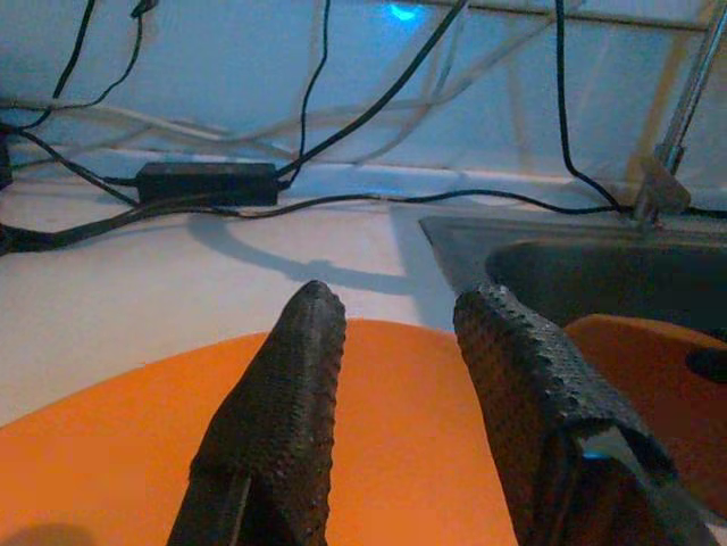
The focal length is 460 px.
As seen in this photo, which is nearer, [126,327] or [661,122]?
[126,327]

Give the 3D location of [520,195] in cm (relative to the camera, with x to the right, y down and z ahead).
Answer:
(18.0, -9.7, 53.1)

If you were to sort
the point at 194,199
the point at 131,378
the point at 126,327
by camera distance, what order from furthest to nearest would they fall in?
1. the point at 194,199
2. the point at 126,327
3. the point at 131,378

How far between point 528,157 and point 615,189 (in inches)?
4.60

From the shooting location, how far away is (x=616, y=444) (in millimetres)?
57

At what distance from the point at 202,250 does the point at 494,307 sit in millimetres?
317

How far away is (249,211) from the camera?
444mm

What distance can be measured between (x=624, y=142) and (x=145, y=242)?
1.713ft

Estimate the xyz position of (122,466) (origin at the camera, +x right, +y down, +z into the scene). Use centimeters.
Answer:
(-8.6, 6.6, 15.8)

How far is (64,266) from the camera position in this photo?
0.316 meters

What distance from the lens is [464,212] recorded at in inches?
19.80

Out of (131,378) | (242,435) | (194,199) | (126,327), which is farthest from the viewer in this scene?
(194,199)

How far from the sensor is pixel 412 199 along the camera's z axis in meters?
0.512

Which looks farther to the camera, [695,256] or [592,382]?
[695,256]

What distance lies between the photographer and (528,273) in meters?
0.462

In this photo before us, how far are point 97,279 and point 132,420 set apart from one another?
0.168 meters

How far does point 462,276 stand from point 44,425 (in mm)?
273

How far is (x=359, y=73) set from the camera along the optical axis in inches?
18.33

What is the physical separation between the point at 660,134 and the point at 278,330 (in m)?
0.598

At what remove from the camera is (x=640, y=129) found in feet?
1.707

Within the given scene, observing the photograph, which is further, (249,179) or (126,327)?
(249,179)

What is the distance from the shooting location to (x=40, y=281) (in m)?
0.294

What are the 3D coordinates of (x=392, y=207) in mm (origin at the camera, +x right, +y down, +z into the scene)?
(27, -77, 496)
